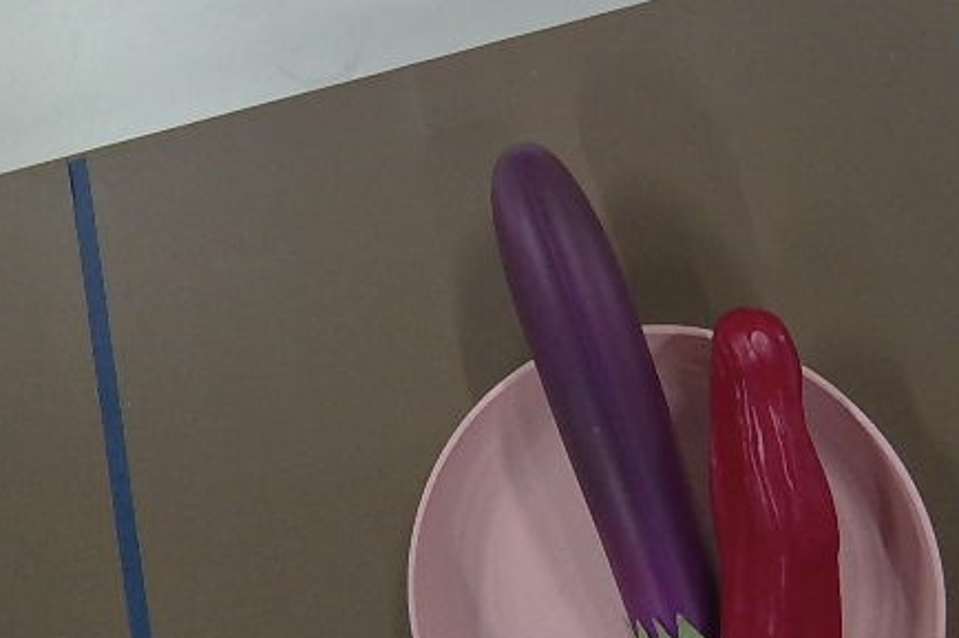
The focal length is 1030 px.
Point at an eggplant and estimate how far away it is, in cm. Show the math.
Pixel: (577, 314)
Opposite edges: (581, 485), (677, 452)
Span in the image = √((677 − 581)² + (485 − 452)²) = 102 px
True span ≈ 3.6 cm
Depth = focal length × true span ÷ span in the image = 1030 × 3.6 ÷ 102 = 36.4 cm
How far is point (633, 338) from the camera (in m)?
0.364
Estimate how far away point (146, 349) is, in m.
0.470
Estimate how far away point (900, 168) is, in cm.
40.3
